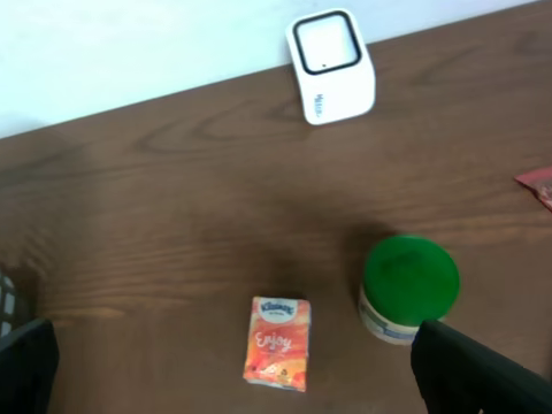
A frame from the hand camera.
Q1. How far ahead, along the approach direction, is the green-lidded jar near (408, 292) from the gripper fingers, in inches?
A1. 5.8

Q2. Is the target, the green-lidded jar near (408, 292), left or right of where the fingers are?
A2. right

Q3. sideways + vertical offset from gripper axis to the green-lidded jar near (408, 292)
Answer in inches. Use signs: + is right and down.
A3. 5.1, 4.1

